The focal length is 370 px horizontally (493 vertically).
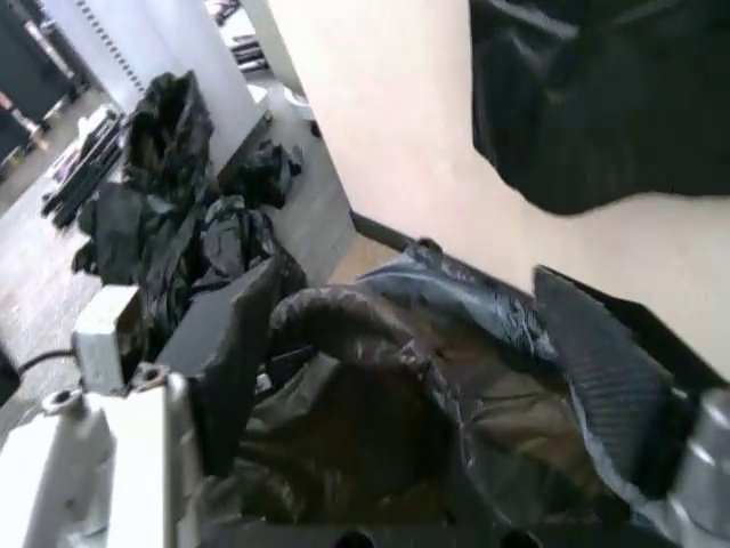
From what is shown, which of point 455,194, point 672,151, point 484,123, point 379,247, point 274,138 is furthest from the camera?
point 274,138

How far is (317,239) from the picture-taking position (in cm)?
103.8

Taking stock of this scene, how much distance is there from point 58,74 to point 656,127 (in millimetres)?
3521

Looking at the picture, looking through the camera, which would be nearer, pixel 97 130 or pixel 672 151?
pixel 672 151

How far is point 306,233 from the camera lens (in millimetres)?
1065

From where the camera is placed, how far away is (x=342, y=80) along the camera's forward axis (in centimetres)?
65.7

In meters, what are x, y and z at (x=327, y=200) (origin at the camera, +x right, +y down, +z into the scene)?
(-0.100, -0.167, 1.101)

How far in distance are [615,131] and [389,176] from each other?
1.549 feet

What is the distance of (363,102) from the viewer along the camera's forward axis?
657 millimetres

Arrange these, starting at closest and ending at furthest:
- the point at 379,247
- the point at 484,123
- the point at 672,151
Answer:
1. the point at 672,151
2. the point at 484,123
3. the point at 379,247

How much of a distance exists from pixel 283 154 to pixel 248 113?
1.026 ft

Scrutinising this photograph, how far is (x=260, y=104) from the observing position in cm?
134.7

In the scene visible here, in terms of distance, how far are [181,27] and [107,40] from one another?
7.80 inches

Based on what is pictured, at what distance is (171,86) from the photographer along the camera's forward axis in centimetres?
104.6

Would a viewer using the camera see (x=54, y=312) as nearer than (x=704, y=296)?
No

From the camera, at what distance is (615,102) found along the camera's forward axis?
0.291 metres

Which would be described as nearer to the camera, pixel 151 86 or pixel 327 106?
pixel 327 106

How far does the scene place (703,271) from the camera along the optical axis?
420 mm

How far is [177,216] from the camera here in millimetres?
971

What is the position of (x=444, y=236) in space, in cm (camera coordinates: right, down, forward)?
(16.7, -5.8, 74.6)

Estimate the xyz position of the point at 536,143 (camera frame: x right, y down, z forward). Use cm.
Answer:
(15.8, -8.9, 33.1)

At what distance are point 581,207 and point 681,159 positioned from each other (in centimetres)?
7.9

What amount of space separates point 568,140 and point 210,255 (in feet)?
2.742
